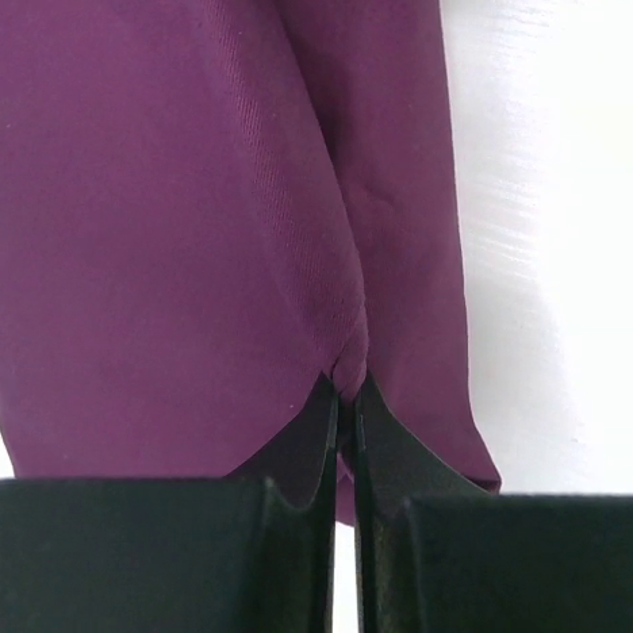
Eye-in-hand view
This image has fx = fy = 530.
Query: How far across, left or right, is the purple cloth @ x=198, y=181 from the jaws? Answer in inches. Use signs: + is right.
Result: -2.0
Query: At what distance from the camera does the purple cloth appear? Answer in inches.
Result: 6.8
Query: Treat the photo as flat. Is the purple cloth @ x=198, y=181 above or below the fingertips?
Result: above
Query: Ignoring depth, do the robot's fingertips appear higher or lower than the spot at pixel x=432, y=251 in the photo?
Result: lower
